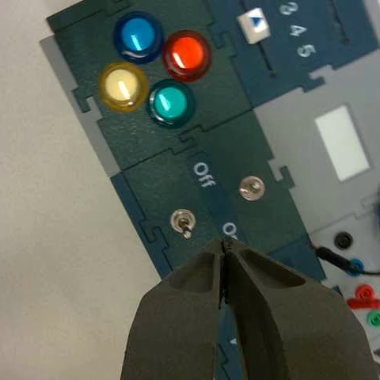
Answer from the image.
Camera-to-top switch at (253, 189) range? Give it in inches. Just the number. 9.3
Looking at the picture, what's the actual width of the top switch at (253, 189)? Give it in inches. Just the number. 0.7
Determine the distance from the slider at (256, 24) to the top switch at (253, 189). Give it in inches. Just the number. 4.2
